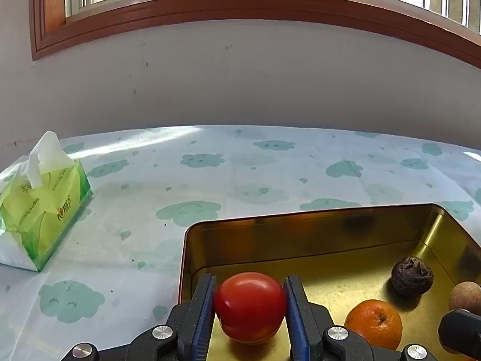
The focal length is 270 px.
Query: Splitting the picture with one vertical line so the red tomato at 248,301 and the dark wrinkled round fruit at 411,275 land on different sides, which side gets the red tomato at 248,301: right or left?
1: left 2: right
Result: 1: left
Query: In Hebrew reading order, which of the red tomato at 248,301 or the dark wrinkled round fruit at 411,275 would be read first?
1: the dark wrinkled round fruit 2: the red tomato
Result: 1: the dark wrinkled round fruit
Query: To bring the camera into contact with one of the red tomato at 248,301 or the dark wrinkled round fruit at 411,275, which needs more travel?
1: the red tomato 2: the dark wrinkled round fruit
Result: 2: the dark wrinkled round fruit
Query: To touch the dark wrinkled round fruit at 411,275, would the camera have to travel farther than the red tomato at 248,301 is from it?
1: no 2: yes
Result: 2: yes
